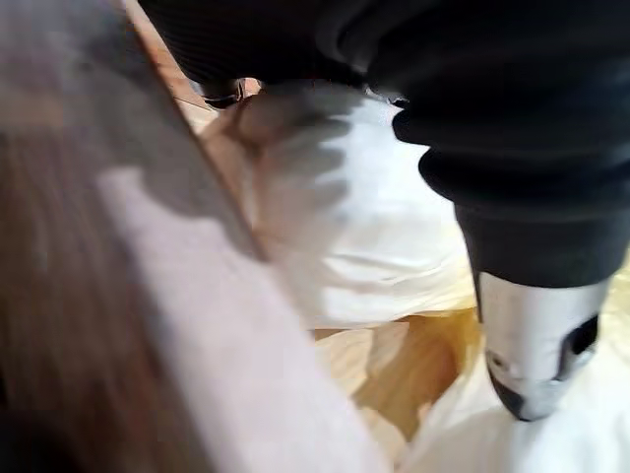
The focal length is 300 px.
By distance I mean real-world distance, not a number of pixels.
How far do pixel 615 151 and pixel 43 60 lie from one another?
126mm

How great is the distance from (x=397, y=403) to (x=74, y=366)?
0.150 meters

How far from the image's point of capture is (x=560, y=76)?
41 millimetres

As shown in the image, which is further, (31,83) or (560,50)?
(31,83)

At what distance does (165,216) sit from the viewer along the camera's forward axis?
0.216ft

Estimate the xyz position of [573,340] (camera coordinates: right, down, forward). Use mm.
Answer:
(62, 23, 73)

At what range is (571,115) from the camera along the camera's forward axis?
0.043 metres

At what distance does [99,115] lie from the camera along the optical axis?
7.3 cm

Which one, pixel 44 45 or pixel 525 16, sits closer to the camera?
pixel 525 16

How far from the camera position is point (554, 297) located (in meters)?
0.066

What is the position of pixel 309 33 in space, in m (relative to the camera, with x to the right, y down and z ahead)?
(-0.003, -0.050, 0.071)

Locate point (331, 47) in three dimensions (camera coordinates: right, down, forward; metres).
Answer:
(0.002, -0.045, 0.068)

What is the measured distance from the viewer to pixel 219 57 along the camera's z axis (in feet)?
0.290

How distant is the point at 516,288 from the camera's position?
69 millimetres

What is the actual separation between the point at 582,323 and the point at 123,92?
127 millimetres

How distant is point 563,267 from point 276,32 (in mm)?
85

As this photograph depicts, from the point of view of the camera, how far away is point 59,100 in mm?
73

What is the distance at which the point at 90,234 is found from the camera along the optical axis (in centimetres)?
6.2

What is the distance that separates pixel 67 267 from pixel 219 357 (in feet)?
0.120

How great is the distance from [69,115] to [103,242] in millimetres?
37

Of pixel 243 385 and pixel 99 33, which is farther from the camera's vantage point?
pixel 99 33
